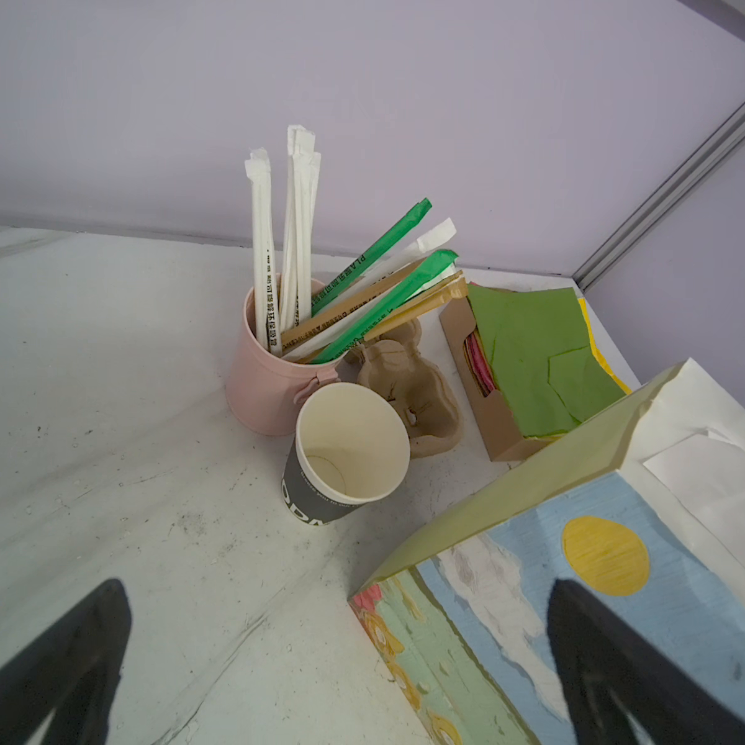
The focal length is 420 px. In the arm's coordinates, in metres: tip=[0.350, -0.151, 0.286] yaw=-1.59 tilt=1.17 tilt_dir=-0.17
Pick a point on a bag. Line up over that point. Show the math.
Bag: at (501, 581)
Going straight down, the gripper lands at: (211, 692)
Offset right in the picture: about 0.111 m
Offset up in the picture: about 0.032 m
Picture right, in the arm's axes = (cos(yaw), sin(yaw)) = (cos(-1.59), sin(-1.59)) = (-0.019, -1.000)
Picture up, in the arm's axes = (-sin(yaw), cos(yaw)) = (1.000, -0.019)
Move = offset right * picture right + offset up * picture up = 0.111 * (-0.019, -1.000) + 0.032 * (1.000, -0.019) = (0.030, -0.112) m
Target = tip + move = (0.350, -0.151) + (0.030, -0.112) = (0.380, -0.263) m
Distance to move = sqrt(0.030^2 + (-0.112)^2) = 0.116 m
Lined up to begin with (within 0.02 m)? 0.116 >= 0.02, so no
